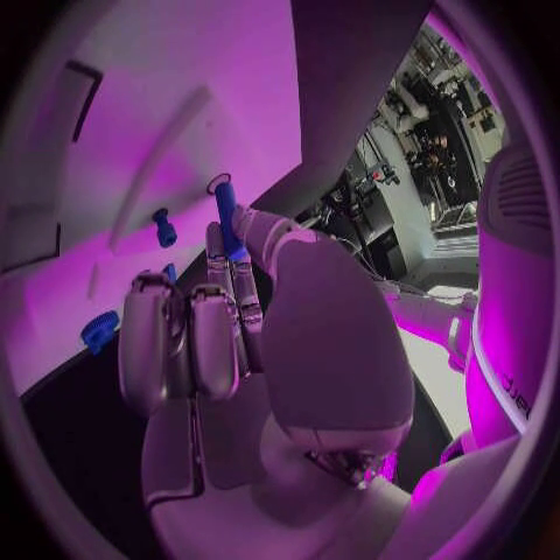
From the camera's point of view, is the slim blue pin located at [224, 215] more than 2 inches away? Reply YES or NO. YES
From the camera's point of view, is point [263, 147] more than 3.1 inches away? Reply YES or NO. YES
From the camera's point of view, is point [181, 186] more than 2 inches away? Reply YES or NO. YES
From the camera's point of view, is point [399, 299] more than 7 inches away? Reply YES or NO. YES
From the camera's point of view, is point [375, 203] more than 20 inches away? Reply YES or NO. YES
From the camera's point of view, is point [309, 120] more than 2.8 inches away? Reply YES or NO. YES
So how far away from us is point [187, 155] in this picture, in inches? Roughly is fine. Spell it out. three inches
